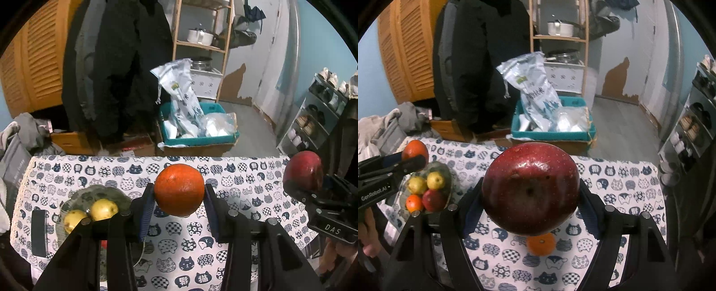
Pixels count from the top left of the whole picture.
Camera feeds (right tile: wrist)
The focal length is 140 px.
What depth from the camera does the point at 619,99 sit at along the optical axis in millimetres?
1411

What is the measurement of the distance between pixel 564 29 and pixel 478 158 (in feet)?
2.408

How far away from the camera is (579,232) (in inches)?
10.80

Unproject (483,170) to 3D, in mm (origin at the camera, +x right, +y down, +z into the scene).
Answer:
(-136, 76, 379)

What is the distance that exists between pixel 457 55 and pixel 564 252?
76.9 cm

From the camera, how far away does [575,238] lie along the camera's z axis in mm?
264

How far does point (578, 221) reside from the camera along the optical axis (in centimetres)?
29.4

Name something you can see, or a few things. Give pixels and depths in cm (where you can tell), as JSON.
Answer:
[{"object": "big red apple", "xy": [530, 188], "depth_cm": 7.6}, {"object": "glass plate", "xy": [446, 172]}, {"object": "cat-print tablecloth", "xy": [615, 190], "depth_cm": 33.2}]

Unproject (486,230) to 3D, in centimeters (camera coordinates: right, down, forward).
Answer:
(-10.9, 20.8, 27.7)

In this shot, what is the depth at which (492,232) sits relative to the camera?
277 mm

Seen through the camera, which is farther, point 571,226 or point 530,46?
point 530,46

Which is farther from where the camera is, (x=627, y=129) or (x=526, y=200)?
(x=627, y=129)

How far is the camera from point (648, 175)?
324 millimetres

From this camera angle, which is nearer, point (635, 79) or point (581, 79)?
point (581, 79)

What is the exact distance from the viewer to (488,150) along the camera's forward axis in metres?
0.433

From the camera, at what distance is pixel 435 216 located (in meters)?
0.063

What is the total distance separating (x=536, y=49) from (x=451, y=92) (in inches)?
20.43

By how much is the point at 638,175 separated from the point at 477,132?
96.1cm
